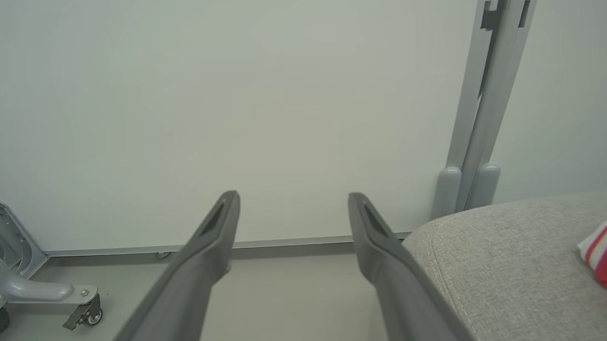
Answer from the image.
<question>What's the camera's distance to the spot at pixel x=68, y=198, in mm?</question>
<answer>~544 mm.</answer>
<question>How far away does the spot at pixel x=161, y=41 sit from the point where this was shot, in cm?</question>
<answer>~40.2 cm.</answer>
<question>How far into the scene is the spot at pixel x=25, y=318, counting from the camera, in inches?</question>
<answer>~21.6 in.</answer>
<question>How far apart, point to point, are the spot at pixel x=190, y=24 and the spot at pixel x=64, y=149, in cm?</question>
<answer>~35.5 cm.</answer>
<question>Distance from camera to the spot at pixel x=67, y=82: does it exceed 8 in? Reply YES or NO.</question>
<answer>YES.</answer>
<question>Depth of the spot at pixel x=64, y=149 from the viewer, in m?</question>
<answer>~0.486 m.</answer>
